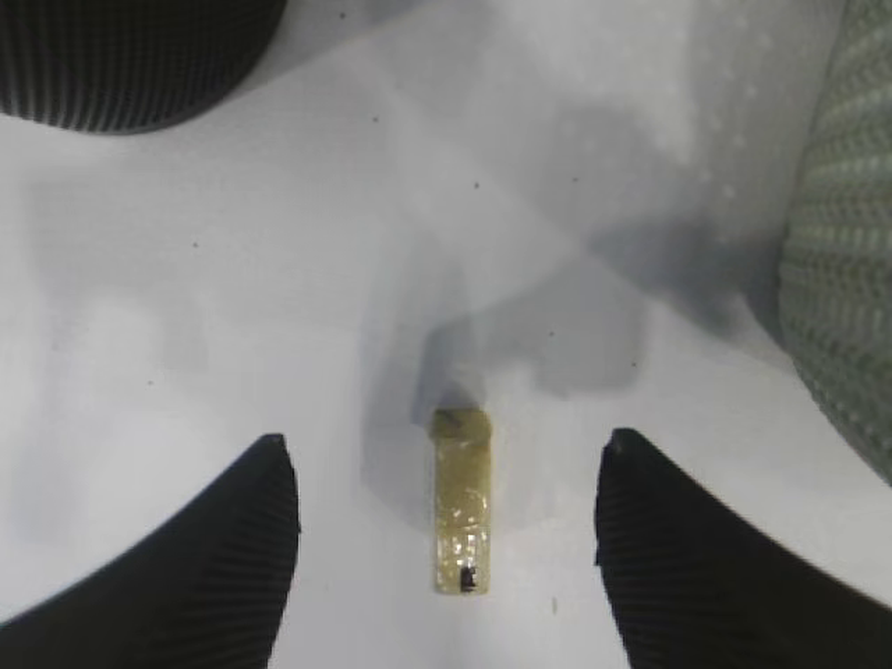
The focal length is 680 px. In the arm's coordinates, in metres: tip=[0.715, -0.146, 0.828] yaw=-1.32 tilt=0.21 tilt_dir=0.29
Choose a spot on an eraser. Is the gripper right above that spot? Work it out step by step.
Eraser: at (463, 502)
Spot straight below the gripper: (440, 400)
Error right in the image ≈ 0.004 m
Error up in the image ≈ -0.016 m
Image right, in the arm's axes = (cos(yaw), sin(yaw)) = (cos(-1.32), sin(-1.32)) = (0.248, -0.969)
Image up, in the arm's axes = (-sin(yaw), cos(yaw)) = (0.969, 0.248)
Move = error right × image right + error up × image up = 0.004 × (0.248, -0.969) + (-0.016) × (0.969, 0.248) = (-0.015, -0.008) m
Goal = tip + move = (0.715, -0.146) + (-0.015, -0.008) = (0.700, -0.154) m
Length of the move = √((-0.015)² + (-0.008)²) = 0.017 m
Lined up (within 0.02 m)? 0.017 < 0.02, so yes
